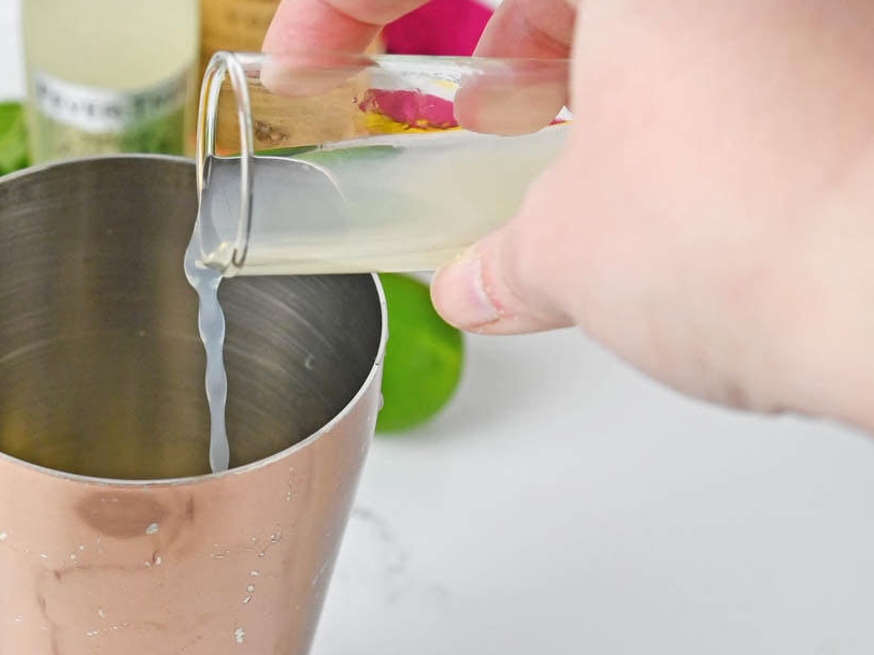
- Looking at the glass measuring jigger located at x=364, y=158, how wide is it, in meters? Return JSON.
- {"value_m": 0.039}
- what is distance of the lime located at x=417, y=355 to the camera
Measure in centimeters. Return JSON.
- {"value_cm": 66.2}
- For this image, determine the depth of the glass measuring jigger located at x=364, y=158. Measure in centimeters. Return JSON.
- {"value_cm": 49.3}
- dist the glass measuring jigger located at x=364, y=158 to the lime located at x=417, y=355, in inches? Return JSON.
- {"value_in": 6.8}
